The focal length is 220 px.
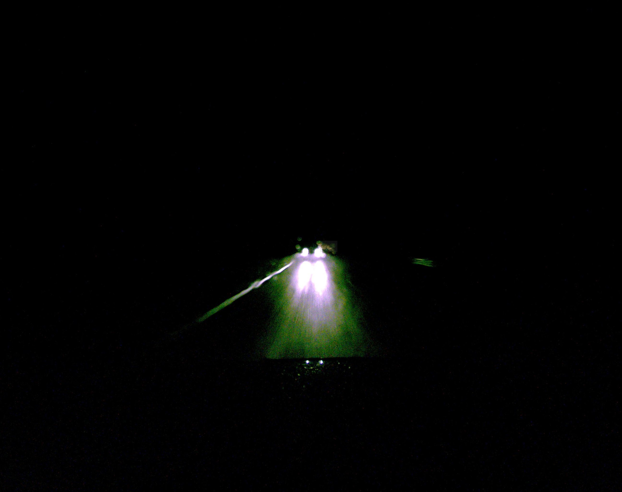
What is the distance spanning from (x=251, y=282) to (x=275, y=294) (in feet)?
7.28

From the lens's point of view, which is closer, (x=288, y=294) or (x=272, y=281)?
(x=288, y=294)

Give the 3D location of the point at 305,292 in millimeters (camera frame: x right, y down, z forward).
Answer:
(-254, 1599, 7847)

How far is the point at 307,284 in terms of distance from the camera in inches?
375

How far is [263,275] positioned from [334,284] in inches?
158

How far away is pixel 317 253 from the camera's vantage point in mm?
26349

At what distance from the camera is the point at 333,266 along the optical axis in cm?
1767

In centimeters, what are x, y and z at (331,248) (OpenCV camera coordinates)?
(569, -14, 6511)

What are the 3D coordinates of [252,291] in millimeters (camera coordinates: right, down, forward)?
(-2279, 1610, 8277)

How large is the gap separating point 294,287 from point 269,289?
1018mm

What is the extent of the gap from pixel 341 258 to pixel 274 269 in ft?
40.5

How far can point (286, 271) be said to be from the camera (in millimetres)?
14758

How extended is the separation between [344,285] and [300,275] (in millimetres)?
3614

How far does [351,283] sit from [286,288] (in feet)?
9.58

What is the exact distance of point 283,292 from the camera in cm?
798

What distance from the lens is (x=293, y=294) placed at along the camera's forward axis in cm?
761

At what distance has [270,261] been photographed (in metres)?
18.5

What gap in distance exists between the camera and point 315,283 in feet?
32.0

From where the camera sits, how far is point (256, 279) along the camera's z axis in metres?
10.2
